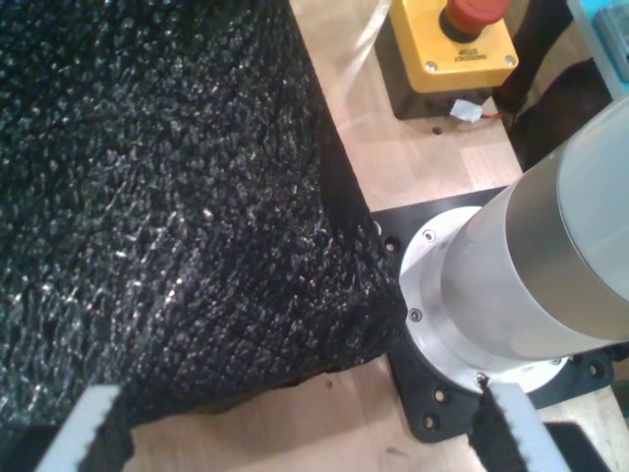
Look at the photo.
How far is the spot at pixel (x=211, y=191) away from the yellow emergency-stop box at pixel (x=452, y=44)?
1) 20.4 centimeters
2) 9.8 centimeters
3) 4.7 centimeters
1
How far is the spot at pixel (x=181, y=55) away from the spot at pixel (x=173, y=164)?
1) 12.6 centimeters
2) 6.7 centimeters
2
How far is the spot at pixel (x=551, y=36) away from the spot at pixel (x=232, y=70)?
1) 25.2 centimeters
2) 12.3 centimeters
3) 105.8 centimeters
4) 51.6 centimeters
3
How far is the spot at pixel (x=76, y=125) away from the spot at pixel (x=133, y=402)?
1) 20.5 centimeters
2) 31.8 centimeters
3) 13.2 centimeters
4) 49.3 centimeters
3
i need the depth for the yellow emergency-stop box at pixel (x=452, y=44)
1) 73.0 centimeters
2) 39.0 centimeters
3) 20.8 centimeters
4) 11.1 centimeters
2
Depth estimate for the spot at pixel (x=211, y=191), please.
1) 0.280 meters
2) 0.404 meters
1
